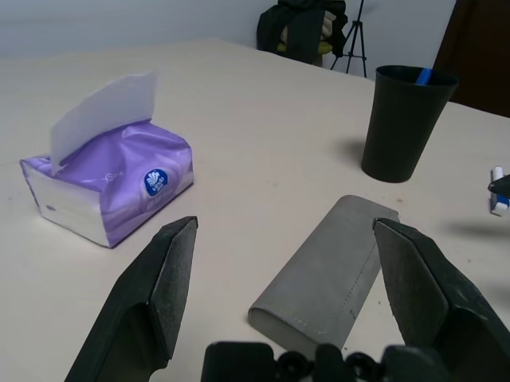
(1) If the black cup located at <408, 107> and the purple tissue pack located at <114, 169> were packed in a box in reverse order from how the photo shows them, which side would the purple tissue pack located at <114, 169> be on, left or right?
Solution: Right.
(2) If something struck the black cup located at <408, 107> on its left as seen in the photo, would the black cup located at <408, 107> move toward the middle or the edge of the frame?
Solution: The edge.
